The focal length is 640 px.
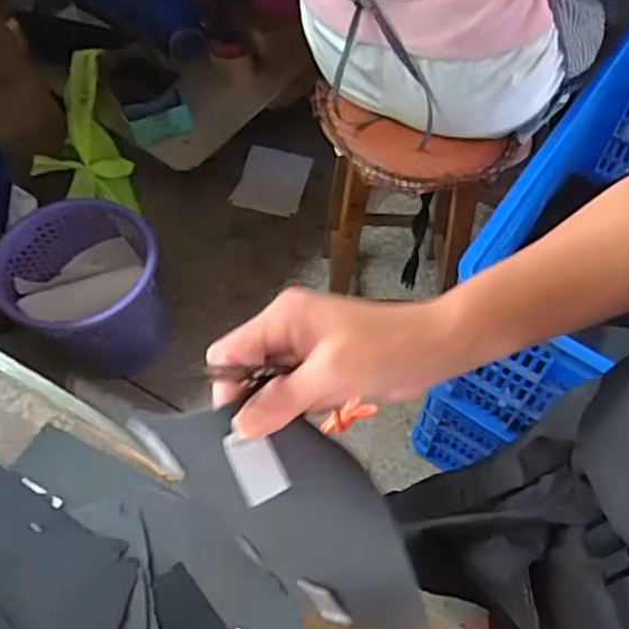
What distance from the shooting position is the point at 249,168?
66.45 inches

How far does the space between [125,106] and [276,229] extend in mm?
428

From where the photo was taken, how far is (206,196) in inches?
69.93

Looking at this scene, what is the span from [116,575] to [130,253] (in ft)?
3.526

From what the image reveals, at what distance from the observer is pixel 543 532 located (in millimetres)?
401

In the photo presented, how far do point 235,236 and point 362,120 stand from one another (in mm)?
780

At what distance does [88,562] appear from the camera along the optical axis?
17.83 inches

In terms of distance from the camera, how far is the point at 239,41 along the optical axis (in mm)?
1622

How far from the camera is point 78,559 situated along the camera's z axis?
1.492 ft

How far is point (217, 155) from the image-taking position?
1.679m

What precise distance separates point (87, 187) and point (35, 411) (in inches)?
46.19

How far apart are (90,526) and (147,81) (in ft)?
4.024

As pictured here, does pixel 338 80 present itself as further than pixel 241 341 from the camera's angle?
Yes

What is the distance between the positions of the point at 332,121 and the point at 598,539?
709mm

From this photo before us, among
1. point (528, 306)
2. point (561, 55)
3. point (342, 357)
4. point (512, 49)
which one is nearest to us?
point (342, 357)

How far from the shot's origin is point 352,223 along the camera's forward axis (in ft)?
3.651

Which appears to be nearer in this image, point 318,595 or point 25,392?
point 318,595

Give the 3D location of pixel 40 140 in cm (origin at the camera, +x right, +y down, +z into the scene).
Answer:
(-70.3, -44.5, 178.0)

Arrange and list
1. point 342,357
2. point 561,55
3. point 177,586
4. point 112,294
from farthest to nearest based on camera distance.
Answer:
point 112,294, point 561,55, point 177,586, point 342,357

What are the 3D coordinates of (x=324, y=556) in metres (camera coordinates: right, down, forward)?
(0.006, 0.132, 0.343)

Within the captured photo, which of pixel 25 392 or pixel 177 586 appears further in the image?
pixel 25 392

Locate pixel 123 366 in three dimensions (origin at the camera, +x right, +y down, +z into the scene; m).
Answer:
(-0.422, 0.121, 1.478)

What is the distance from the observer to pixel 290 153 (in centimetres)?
177.6
